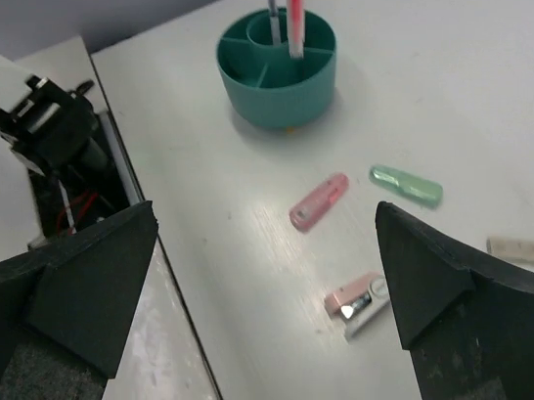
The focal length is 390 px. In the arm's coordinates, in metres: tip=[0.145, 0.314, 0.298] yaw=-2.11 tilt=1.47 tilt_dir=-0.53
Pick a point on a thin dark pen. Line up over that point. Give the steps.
Thin dark pen: at (271, 9)
Spot straight below the gripper: (307, 339)
Error right in the picture ≈ -0.023 m
Error up in the picture ≈ 0.337 m
Picture right, in the arm's axes = (cos(yaw), sin(yaw)) = (cos(-2.11), sin(-2.11)) = (-0.513, -0.858)
Picture up, in the arm's axes = (-sin(yaw), cos(yaw)) = (0.858, -0.513)
Move = error right · picture right + error up · picture up = -0.023 · (-0.513, -0.858) + 0.337 · (0.858, -0.513) = (0.301, -0.153) m
Target = tip + move = (0.145, 0.314) + (0.301, -0.153) = (0.446, 0.161) m
Length of the move = √(0.301² + (-0.153)²) = 0.338 m
Lined up before moving (within 0.02 m)? 0.338 ≥ 0.02, so no
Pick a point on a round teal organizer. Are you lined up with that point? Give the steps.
Round teal organizer: at (276, 92)
Spot straight below the gripper: (307, 339)
Error right in the picture ≈ -0.021 m
Error up in the picture ≈ 0.240 m
Picture right, in the arm's axes = (cos(yaw), sin(yaw)) = (cos(-2.11), sin(-2.11)) = (-0.513, -0.858)
Picture up, in the arm's axes = (-sin(yaw), cos(yaw)) = (0.858, -0.513)
Move = error right · picture right + error up · picture up = -0.021 · (-0.513, -0.858) + 0.240 · (0.858, -0.513) = (0.217, -0.105) m
Target = tip + move = (0.145, 0.314) + (0.217, -0.105) = (0.362, 0.209) m
Length of the move = √(0.217² + (-0.105)²) = 0.241 m
Lined up (within 0.02 m)? 0.241 ≥ 0.02, so no
